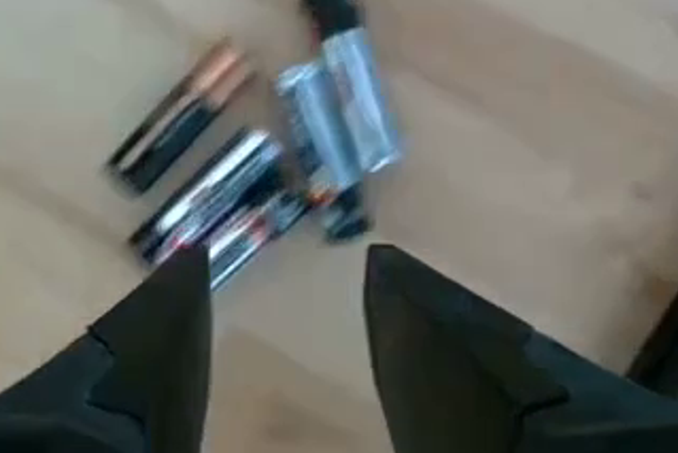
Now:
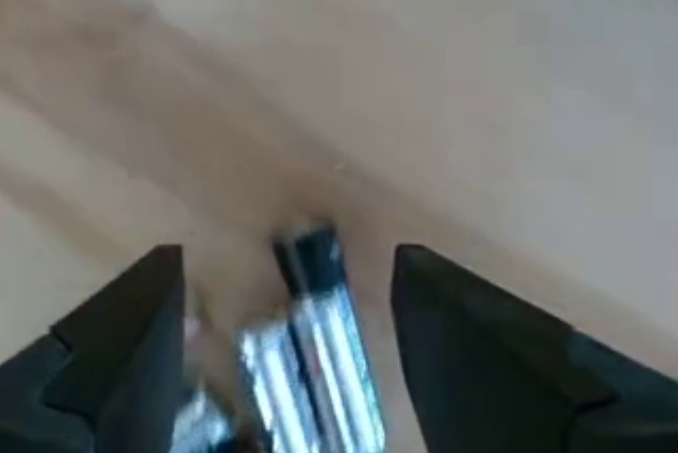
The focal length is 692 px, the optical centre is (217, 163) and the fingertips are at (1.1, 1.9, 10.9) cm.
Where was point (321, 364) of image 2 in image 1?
[347, 94]
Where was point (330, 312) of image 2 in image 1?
[352, 47]
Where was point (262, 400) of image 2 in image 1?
[299, 128]
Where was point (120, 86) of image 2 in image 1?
out of view
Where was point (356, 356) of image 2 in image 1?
[374, 83]
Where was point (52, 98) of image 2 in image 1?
out of view
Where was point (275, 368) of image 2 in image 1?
[310, 98]
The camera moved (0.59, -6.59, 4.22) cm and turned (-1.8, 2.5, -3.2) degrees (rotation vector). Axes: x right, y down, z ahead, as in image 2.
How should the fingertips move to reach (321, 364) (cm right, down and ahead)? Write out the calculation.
Same point in image 1: (347, 94)
Lens distortion: small
Corrected for the turn = (347, 94) rotated by (1.8, -2.5, 3.2) degrees = (321, 79)
Parallax in y = 79 - 364 = -285 px
Pixels from centre = 79 - 163 = -84 px
Depth = (focal length * move down - pixels from centre * move ahead) / parallax = (692 * (-6.59) - (-84) * 4.22) / (-285) = (-4560.28 - (-354.48)) / (-285) = -4205.8 / (-285) = 14.8 cm
Right of the camera = (x - centre x) * depth / focal length = (321 - 217) * 14.8 / 692 = 2.2 cm
Down from the camera = (y - centre y) * depth / focal length = (364 - 163) * 14.8 / 692 = 4.3 cm
Offset = (right, down, depth) - fingertips = (2.2, 4.3, 14.8) - (1.1, 1.9, 10.9) = (1.1, 2.4, 3.9) cm
Is that point where the fingertips would close? no
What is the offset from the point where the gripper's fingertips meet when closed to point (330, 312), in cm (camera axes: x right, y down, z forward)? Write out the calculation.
Same point in image 1: (352, 47)
Lens distortion: small
Corrected for the turn = (352, 47) rotated by (1.8, -2.5, 3.2) degrees = (328, 32)
Parallax in y = 32 - 312 = -280 px
Pixels from centre = 32 - 163 = -131 px
Depth = (focal length * move down - pixels from centre * move ahead) / parallax = (692 * (-6.59) - (-131) * 4.22) / (-280) = (-4560.28 - (-552.82)) / (-280) = -4007.46 / (-280) = 14.3 cm
Right of the camera = (x - centre x) * depth / focal length = (330 - 217) * 14.3 / 692 = 2.3 cm
Down from the camera = (y - centre y) * depth / focal length = (312 - 163) * 14.3 / 692 = 3.1 cm
Offset = (right, down, depth) - fingertips = (2.3, 3.1, 14.3) - (1.1, 1.9, 10.9) = (1.2, 1.2, 3.4) cm
Is that point where the fingertips would close? no
